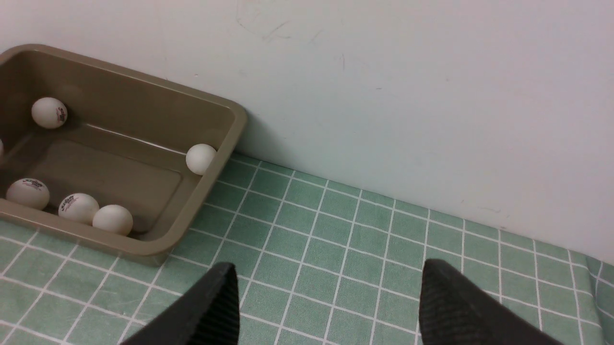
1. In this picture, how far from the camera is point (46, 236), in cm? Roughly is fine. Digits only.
48
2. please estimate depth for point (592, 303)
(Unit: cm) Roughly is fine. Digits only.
56
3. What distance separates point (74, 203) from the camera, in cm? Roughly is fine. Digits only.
47
